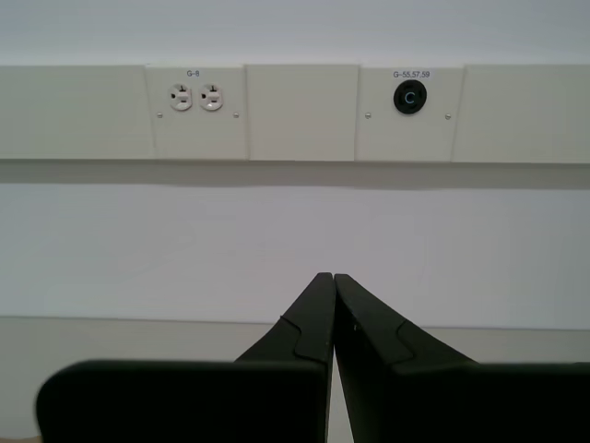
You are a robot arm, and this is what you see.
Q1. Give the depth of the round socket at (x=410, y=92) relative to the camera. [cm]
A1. 45.8 centimeters

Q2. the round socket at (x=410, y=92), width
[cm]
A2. 4.2 centimeters

